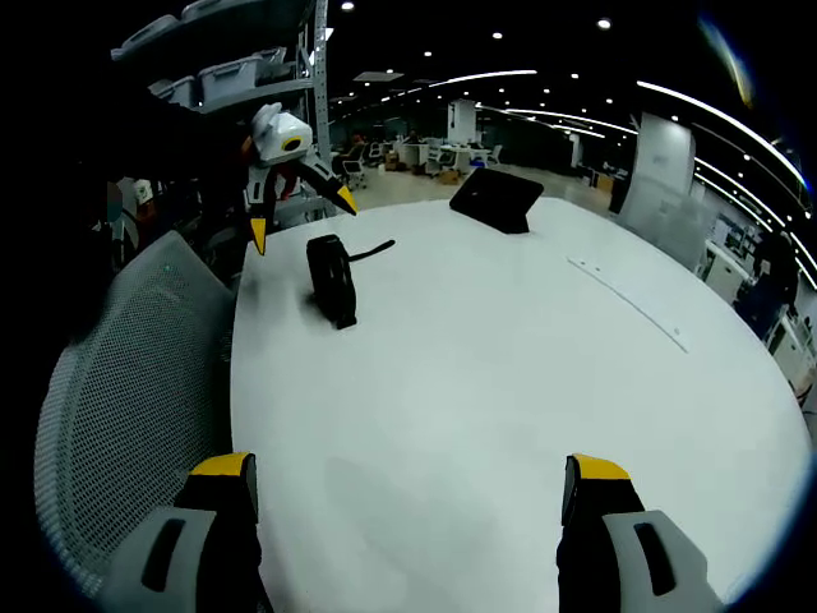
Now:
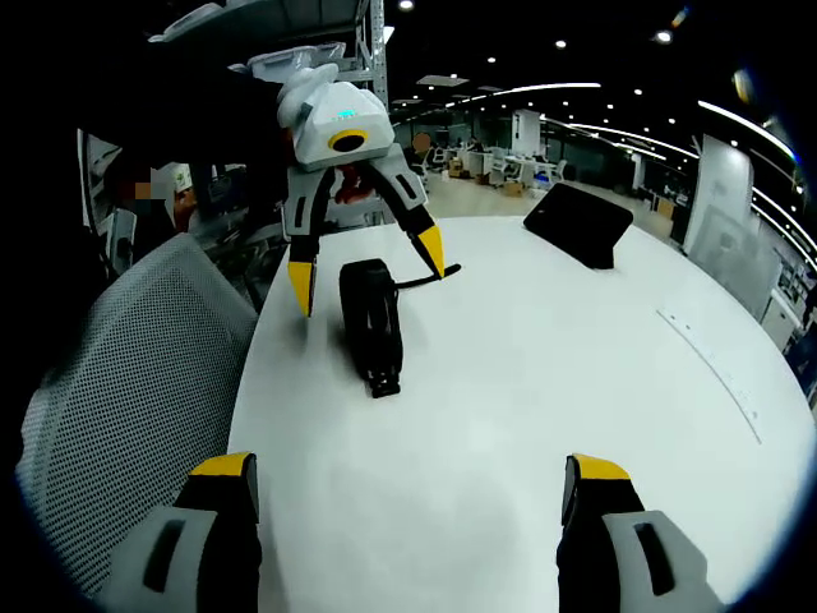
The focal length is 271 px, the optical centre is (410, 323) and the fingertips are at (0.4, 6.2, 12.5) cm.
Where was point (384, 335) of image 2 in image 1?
[342, 282]
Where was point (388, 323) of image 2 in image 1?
[344, 275]
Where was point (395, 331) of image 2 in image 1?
[349, 283]
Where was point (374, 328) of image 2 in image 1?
[335, 277]
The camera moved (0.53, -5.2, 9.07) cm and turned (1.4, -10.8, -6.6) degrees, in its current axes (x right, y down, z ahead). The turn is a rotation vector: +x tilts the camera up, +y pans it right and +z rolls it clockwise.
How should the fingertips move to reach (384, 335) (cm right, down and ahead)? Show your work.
In image 1: (342, 282)
Lens distortion: small
Without the rotation = (342, 282) rotated by (-1.4, 10.8, 6.6) degrees = (399, 285)
Disparity in y = 285 - 335 = -50 px
Pixels from centre = 285 - 323 = -38 px
Depth = (focal length * move down - pixels from centre * move ahead) / disparity = (271 * (-5.2) - (-38) * 9.07) / (-50) = (-1409.2 - (-344.66)) / (-50) = -1064.54 / (-50) = 21.3 cm
Right of the camera = (x - centre x) * depth / focal length = (384 - 410) * 21.3 / 271 = -2.0 cm
Down from the camera = (y - centre y) * depth / focal length = (335 - 323) * 21.3 / 271 = 0.9 cm
Offset = (right, down, depth) - fingertips = (-2.0, 0.9, 21.3) - (0.4, 6.2, 12.5) = (-2.4, -5.3, 8.8) cm
Would closing now pinch that exact spot? no
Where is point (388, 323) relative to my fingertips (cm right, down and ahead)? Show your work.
In image 1: (344, 275)
Lens distortion: too large to triangulate
Depth by eye ≈ 21.8 cm
Right of the camera = (x - centre x) * depth / focal length = (388 - 410) * 21.8 / 271 = -1.8 cm
Down from the camera = (y - centre y) * depth / focal length = (323 - 323) * 21.8 / 271 = 0.0 cm
Offset = (right, down, depth) - fingertips = (-1.8, 0.0, 21.8) - (0.4, 6.2, 12.5) = (-2.2, -6.2, 9.3) cm
Would closing now pinch that exact spot? no
